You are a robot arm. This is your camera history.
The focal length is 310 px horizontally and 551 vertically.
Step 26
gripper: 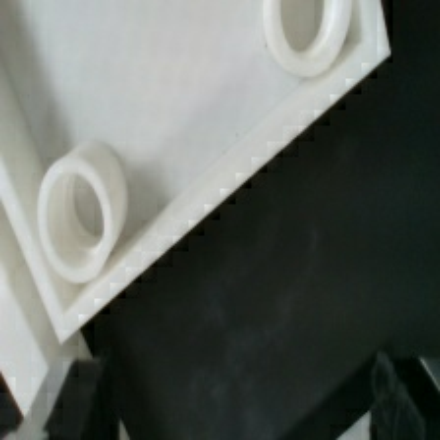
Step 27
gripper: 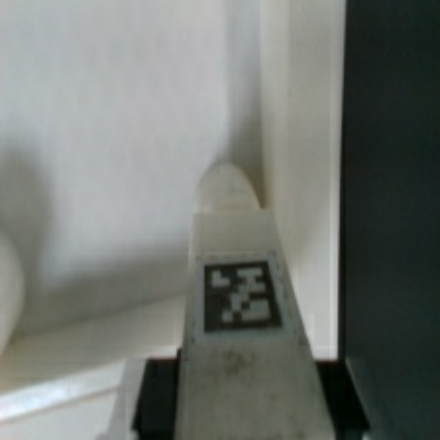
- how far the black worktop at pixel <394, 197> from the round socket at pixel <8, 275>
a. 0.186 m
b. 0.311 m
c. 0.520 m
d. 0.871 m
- a. 0.186 m
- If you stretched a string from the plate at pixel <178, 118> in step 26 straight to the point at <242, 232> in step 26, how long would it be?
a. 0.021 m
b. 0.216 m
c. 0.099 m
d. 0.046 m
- d. 0.046 m
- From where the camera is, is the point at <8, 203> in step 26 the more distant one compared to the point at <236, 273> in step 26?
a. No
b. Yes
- a. No
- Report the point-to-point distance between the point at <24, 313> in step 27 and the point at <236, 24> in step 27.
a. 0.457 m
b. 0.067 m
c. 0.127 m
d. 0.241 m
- c. 0.127 m
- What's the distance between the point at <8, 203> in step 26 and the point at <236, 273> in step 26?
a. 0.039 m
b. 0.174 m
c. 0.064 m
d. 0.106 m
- d. 0.106 m
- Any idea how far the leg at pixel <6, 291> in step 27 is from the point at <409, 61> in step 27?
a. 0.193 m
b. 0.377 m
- a. 0.193 m
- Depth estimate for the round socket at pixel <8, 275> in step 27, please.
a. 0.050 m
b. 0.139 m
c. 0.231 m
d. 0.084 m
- b. 0.139 m
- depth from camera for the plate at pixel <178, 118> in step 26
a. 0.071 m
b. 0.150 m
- b. 0.150 m
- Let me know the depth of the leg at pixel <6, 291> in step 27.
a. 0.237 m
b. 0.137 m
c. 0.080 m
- b. 0.137 m
